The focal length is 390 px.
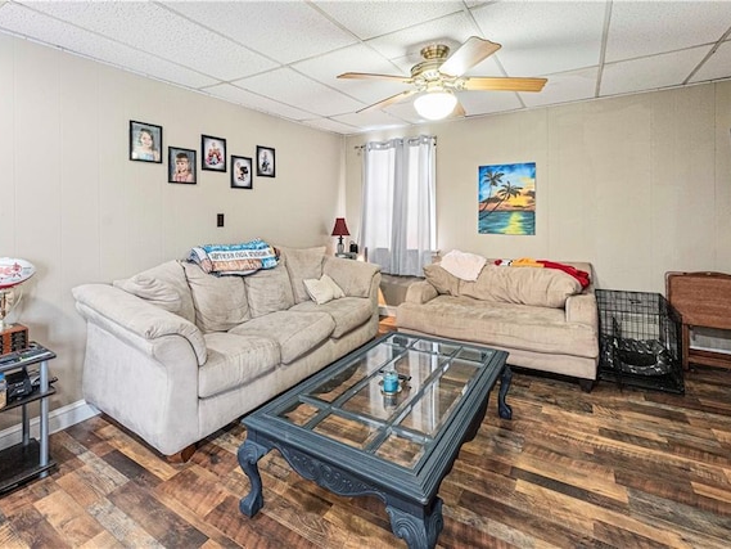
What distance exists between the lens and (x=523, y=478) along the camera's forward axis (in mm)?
1933

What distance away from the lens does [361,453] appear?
1433 mm

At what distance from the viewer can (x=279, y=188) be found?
421 centimetres

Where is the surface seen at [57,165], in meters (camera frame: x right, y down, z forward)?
(-1.91, -0.68, 2.47)

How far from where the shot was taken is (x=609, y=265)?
3717mm

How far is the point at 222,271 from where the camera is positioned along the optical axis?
3164mm

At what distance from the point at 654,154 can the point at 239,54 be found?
353cm

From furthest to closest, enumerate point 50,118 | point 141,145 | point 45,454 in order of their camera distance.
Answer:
1. point 141,145
2. point 50,118
3. point 45,454

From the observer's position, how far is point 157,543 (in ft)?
5.25

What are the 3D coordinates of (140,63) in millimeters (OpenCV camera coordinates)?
(-1521, -1426, 2690)

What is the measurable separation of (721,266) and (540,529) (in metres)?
3.04

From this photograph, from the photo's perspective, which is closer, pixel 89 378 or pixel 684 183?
pixel 89 378

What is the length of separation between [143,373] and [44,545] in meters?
0.78

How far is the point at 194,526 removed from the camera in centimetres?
169

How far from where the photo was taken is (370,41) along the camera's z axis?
2391mm

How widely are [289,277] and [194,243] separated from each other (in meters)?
0.88

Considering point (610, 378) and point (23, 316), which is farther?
point (610, 378)

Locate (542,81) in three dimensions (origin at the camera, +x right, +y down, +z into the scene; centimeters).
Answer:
(104, -113, 230)

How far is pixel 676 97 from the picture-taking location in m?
3.33

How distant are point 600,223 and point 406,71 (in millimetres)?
2349

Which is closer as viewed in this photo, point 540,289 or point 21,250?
point 21,250

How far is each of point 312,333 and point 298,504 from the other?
1.22 m

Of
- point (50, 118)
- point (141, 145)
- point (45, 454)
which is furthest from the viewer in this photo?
point (141, 145)
